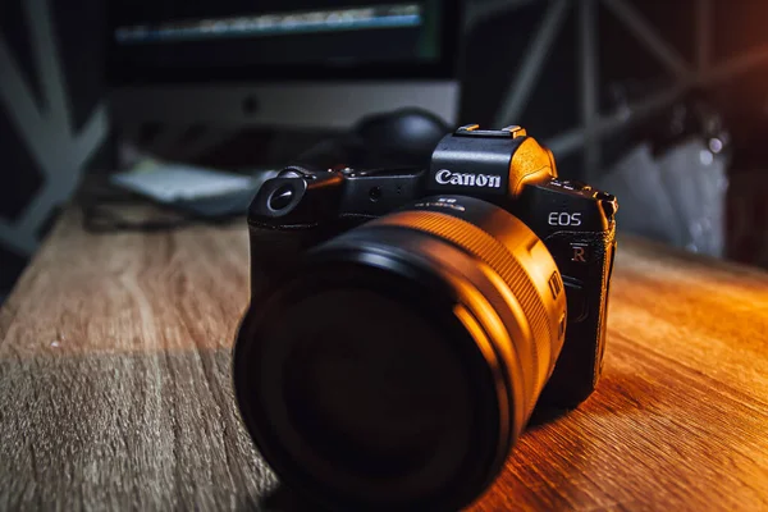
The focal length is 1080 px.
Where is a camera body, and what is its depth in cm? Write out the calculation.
Pixel: (461, 174)
Opposite edges: (266, 182), (612, 261)
Span in pixels = √((612 − 266)² + (261 − 182)²) = 355 px
True span ≈ 13.1 cm
Depth = focal length × true span ÷ span in pixels = 1080 × 13.1 ÷ 355 = 39.9 cm
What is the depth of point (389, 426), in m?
0.325
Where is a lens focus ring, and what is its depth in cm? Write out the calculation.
Pixel: (489, 256)
Opposite edges: (412, 210), (551, 330)
Span in pixels = √((551 − 412)² + (330 − 210)²) = 184 px
True span ≈ 5.8 cm
Depth = focal length × true span ÷ span in pixels = 1080 × 5.8 ÷ 184 = 34.0 cm
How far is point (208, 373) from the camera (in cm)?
42.7
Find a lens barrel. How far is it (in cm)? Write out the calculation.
Pixel: (402, 357)
Opposite edges: (272, 465), (540, 242)
Span in pixels = √((540 − 272)² + (465 − 242)²) = 349 px
True span ≈ 10.4 cm
Depth = focal length × true span ÷ span in pixels = 1080 × 10.4 ÷ 349 = 32.2 cm
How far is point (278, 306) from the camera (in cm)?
32.0
